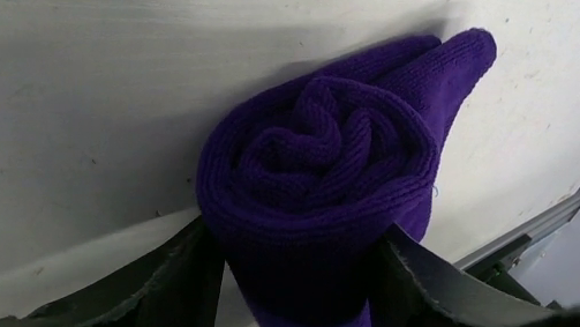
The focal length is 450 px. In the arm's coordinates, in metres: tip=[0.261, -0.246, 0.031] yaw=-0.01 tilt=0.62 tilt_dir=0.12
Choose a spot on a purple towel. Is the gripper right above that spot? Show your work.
Purple towel: pixel (326, 160)
Spot straight below the gripper: (295, 209)
Offset right in the image ≈ 0.006 m
Offset up in the image ≈ 0.029 m
Image right, in the arm's axes = (cos(yaw), sin(yaw)) = (cos(-0.01), sin(-0.01)) = (1.000, -0.010)
Image up, in the arm's axes = (-sin(yaw), cos(yaw)) = (0.010, 1.000)
Move = offset right × image right + offset up × image up = 0.006 × (1.000, -0.010) + 0.029 × (0.010, 1.000) = (0.006, 0.029) m
Target = tip + move = (0.261, -0.246) + (0.006, 0.029) = (0.267, -0.217) m
Length of the move = √(0.006² + 0.029²) = 0.030 m
Lined up (within 0.02 m)? 0.030 ≥ 0.02, so no
